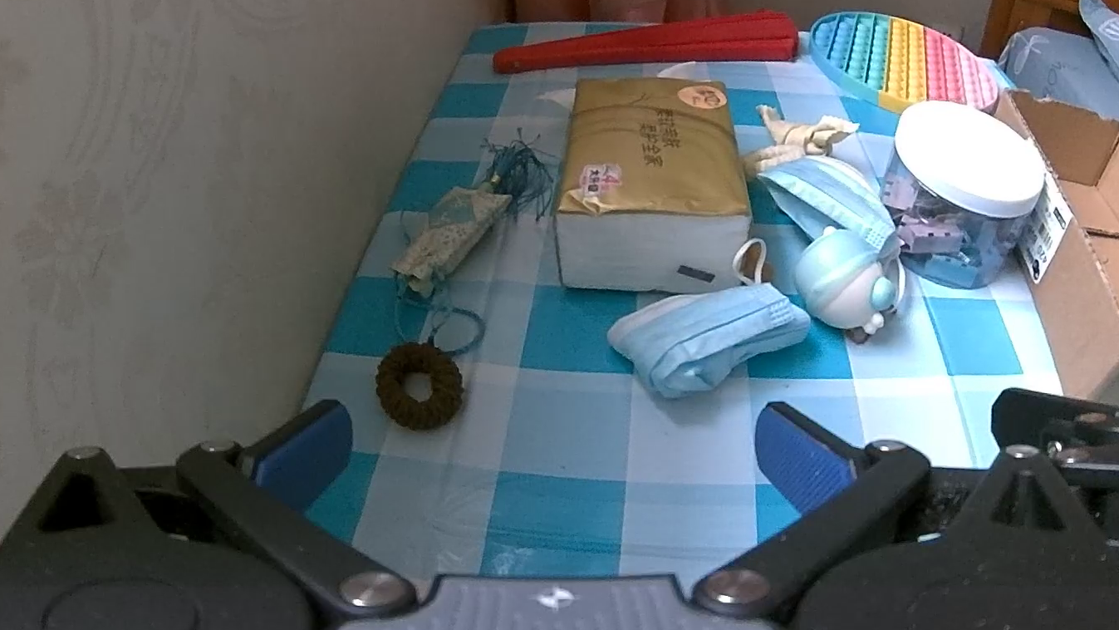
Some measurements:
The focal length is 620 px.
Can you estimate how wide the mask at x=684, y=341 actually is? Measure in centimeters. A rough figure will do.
4

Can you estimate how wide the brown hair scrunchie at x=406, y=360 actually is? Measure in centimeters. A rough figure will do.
4

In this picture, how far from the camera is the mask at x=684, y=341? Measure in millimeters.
259

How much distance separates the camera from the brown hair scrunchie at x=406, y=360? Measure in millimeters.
280

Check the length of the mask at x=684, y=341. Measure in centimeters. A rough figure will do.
7

